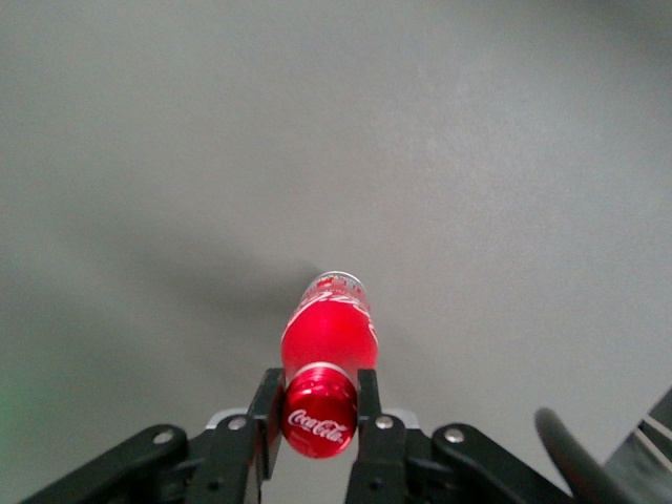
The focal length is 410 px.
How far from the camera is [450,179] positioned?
14.88 inches

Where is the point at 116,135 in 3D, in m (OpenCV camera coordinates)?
(-0.210, -0.109, 0.376)

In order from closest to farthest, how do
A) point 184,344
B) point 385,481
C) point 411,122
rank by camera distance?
point 385,481 → point 411,122 → point 184,344

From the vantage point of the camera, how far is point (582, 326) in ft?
1.300

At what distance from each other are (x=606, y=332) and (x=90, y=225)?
1.687 feet

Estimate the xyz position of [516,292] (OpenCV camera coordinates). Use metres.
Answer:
(0.170, 0.039, 0.392)

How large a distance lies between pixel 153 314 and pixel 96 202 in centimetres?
12.1

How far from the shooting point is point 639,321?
0.396 m

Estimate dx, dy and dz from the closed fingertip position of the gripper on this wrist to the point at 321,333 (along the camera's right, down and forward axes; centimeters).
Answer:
(0.2, -2.0, 1.0)

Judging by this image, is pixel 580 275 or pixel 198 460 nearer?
pixel 198 460

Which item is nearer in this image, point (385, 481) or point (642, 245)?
point (385, 481)

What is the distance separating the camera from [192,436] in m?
0.410

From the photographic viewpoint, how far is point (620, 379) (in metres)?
0.404

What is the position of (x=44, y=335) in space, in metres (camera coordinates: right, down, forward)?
(-0.295, 0.083, 0.399)

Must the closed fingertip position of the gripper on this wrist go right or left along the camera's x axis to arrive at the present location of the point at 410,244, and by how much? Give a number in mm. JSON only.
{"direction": "right", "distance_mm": 76}

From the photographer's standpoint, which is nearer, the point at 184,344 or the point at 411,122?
the point at 411,122

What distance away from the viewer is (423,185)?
379mm

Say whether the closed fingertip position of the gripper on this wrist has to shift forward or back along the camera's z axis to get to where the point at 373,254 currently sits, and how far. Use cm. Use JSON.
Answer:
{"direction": "forward", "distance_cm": 23.2}

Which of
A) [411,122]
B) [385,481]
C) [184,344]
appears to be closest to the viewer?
[385,481]

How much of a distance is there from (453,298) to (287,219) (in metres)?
0.177

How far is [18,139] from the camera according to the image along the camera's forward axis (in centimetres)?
37.7

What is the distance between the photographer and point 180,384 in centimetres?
40.4

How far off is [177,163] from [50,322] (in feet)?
0.674

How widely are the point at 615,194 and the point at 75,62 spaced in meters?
0.518

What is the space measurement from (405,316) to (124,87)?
0.341 m

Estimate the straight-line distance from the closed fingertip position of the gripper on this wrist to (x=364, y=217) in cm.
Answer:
24.6

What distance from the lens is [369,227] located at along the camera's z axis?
1.260 ft
